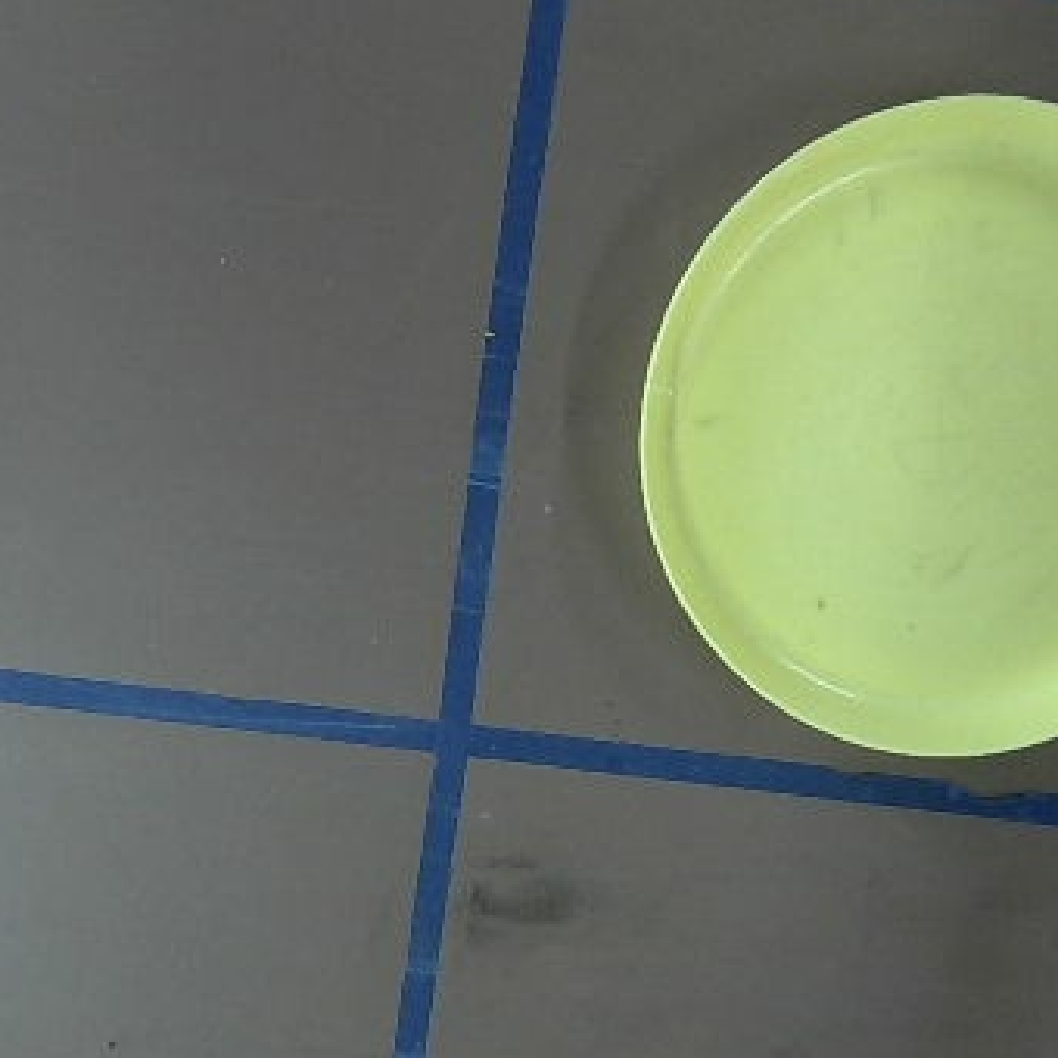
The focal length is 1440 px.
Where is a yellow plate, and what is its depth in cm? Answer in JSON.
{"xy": [963, 406], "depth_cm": 42.5}
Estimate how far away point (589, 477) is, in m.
0.431
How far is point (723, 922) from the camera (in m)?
0.454
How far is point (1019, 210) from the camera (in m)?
0.415
